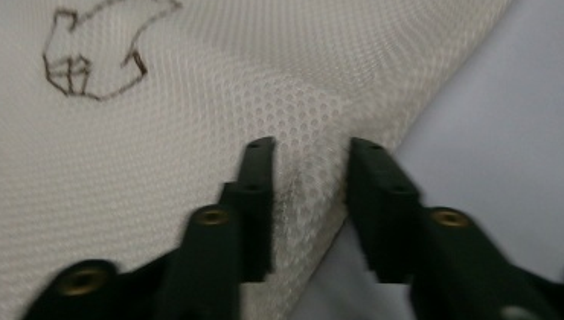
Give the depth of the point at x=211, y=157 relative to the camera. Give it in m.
0.139 m
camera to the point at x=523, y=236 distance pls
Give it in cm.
10.9 cm
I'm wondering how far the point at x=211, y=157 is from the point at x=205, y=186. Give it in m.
0.017 m
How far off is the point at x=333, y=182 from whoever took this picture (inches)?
4.0 in
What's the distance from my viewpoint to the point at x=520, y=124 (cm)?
12.5 cm
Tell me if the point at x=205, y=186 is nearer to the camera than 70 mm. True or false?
false
